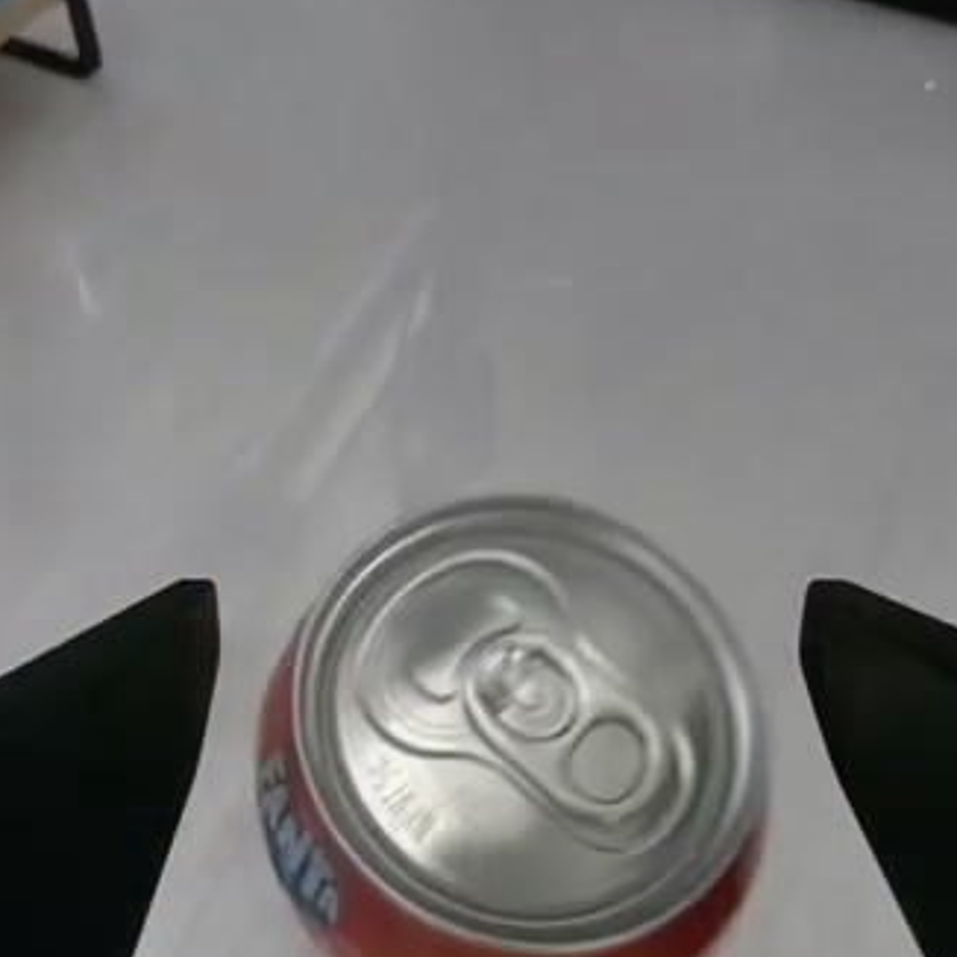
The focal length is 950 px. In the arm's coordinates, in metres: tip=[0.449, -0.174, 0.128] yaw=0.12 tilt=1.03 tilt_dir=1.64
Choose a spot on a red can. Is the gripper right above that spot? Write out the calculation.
Red can: at (518, 747)
Going straight down, the gripper lands at: (497, 641)
Offset right in the picture ≈ 0.001 m
Offset up in the picture ≈ -0.013 m
Picture right, in the arm's axes = (cos(yaw), sin(yaw)) = (cos(0.12), sin(0.12)) = (0.993, 0.120)
Picture up, in the arm's axes = (-sin(yaw), cos(yaw)) = (-0.120, 0.993)
Move = offset right × picture right + offset up × picture up = 0.001 × (0.993, 0.120) + (-0.013) × (-0.120, 0.993) = (0.003, -0.013) m
Target = tip + move = (0.449, -0.174) + (0.003, -0.013) = (0.452, -0.187) m
Distance to move = √(0.003² + (-0.013)²) = 0.013 m
Lined up (within 0.02 m)? 0.013 < 0.02, so yes
